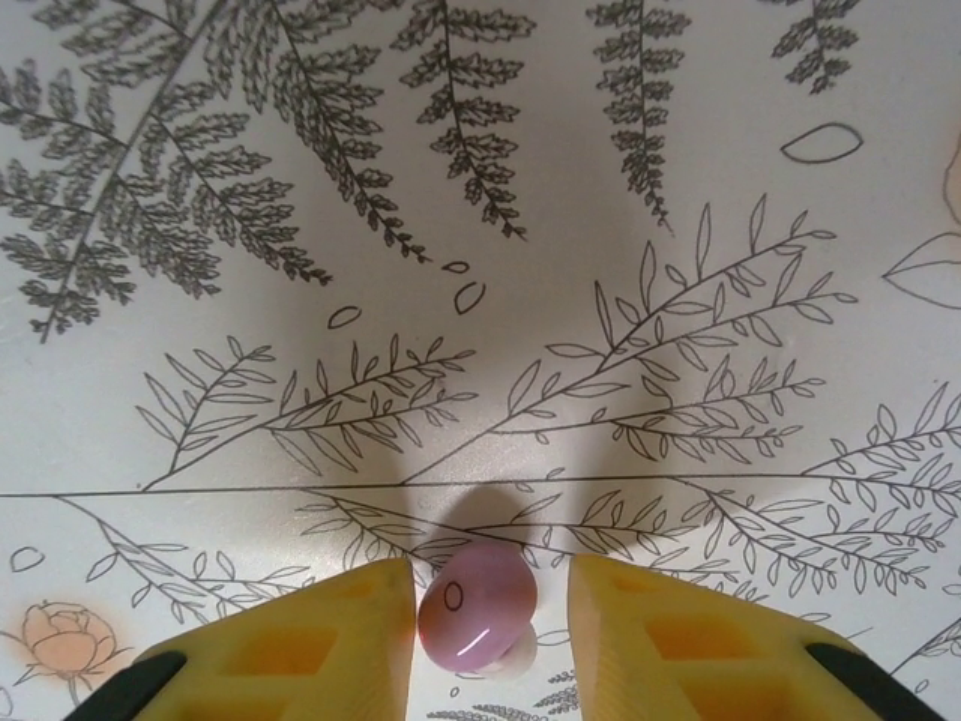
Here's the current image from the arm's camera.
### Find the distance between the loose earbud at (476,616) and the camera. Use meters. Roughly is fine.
Approx. 0.09 m

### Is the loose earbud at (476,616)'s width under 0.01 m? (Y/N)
N

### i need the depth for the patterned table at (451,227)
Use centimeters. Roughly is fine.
Approx. 7 cm

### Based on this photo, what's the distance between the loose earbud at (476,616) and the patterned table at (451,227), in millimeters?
Approx. 58 mm

